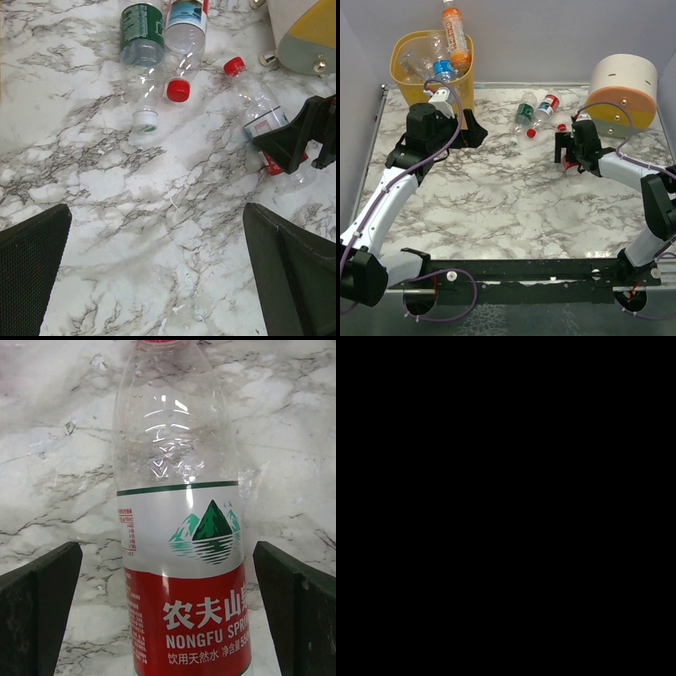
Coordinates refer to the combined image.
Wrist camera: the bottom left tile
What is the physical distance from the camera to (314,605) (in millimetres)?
84

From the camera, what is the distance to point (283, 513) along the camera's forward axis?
0.613ft

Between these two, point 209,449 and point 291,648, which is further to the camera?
point 209,449

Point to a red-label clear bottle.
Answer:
[184, 550]

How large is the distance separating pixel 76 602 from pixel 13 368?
0.16m

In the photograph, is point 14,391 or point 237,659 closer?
point 237,659

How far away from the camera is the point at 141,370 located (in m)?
0.19

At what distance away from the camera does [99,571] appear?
0.20 m

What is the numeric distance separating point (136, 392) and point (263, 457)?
8.9cm

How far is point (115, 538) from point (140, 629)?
7.4 centimetres

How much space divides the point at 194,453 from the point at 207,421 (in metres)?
0.02

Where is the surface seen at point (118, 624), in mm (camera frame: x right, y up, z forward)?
(-33, -77, 199)

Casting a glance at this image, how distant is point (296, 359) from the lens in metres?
0.18

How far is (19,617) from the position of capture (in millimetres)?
93

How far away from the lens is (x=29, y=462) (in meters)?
0.20

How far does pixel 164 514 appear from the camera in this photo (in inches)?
4.99

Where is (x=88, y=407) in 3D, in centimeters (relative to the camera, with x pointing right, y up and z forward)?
(-5.0, 6.4, 19.5)

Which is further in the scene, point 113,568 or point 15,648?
point 113,568
